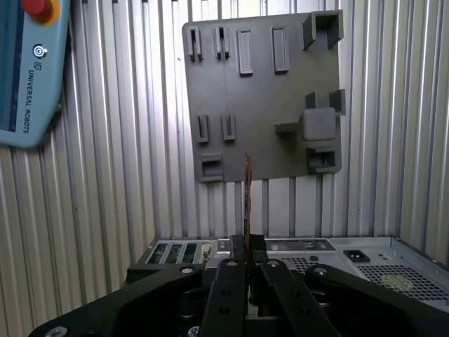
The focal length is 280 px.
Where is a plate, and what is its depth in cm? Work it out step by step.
Location: (259, 91)
Opposite edges: (261, 17), (274, 178)
Size in the image = sqrt((274 - 261)^2 + (178 - 17)^2) = 162 px
Actual size ≈ 21.7 cm
Distance = focal length * actual size / size in the image = 280 * 21.7 / 162 = 37.5 cm
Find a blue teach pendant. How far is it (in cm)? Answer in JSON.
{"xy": [28, 69], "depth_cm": 34.0}
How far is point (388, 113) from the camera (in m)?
0.386
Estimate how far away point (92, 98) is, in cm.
38.4
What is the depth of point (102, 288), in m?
0.417
